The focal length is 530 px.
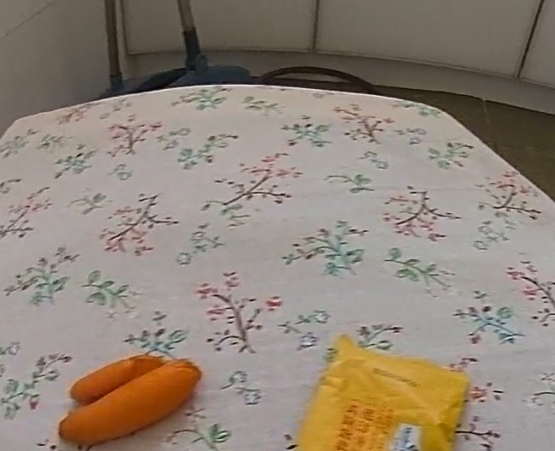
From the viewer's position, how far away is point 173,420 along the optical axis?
0.266 m

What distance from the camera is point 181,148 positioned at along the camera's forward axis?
0.429 m

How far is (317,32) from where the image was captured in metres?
0.989

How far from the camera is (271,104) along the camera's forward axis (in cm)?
47.0

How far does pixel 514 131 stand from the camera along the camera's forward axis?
96.3 centimetres

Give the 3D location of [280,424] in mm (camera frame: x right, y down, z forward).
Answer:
(-1, 101, 259)

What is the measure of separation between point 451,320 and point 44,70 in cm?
75.6

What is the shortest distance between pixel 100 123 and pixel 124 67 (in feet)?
2.274

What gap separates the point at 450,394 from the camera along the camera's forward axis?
0.826 ft

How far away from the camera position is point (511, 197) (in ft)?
1.331

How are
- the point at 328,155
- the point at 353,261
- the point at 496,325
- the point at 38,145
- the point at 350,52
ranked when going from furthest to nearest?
the point at 350,52
the point at 38,145
the point at 328,155
the point at 353,261
the point at 496,325

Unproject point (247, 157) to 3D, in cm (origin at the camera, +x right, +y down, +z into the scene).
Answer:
(-2.5, -5.3, 41.6)

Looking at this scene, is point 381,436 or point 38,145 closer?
point 381,436

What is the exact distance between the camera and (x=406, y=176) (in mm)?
405

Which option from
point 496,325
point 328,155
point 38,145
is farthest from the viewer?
point 38,145

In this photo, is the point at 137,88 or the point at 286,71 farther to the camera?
the point at 286,71

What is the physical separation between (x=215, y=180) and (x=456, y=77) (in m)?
0.780

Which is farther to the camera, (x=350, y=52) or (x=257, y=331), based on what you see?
(x=350, y=52)

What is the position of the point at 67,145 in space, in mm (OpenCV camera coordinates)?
(-197, -81, 461)

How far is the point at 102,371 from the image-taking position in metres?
0.269

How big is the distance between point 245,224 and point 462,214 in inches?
6.21

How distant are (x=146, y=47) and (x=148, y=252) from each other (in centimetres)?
82.8

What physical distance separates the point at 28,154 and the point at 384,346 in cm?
38.0
